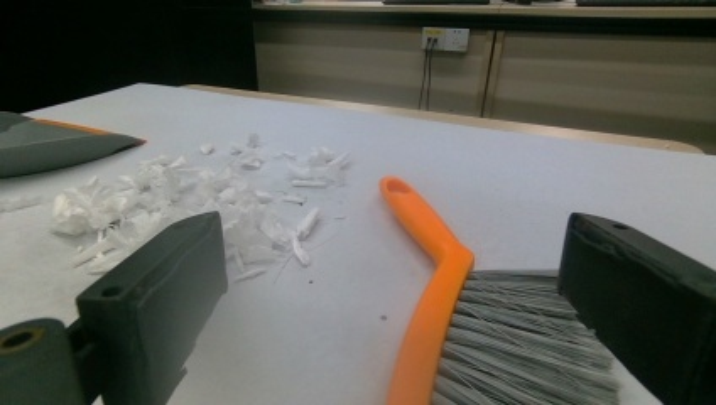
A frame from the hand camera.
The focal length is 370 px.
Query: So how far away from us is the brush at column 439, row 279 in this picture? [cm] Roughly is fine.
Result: 19
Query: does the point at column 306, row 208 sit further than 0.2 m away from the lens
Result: yes
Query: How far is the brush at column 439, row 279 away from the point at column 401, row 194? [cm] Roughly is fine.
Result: 8
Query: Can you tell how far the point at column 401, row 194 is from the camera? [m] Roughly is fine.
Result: 0.25
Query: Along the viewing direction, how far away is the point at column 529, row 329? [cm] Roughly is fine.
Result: 14
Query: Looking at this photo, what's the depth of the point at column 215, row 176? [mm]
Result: 295
